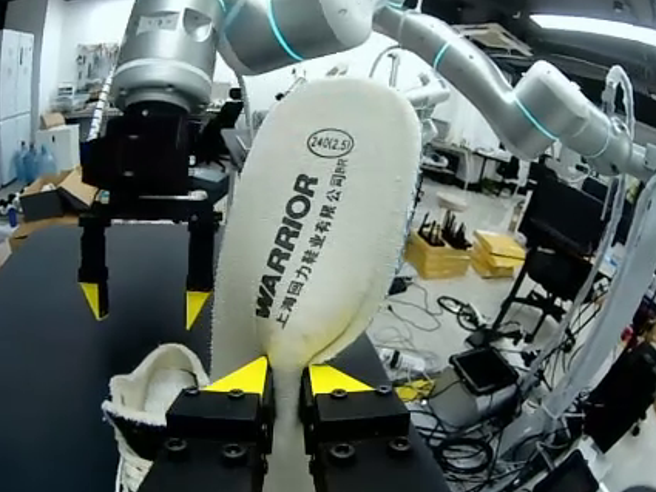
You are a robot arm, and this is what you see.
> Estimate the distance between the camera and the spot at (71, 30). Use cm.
270.9
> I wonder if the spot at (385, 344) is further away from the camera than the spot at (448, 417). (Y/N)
Y.
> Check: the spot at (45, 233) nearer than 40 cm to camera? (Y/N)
N.
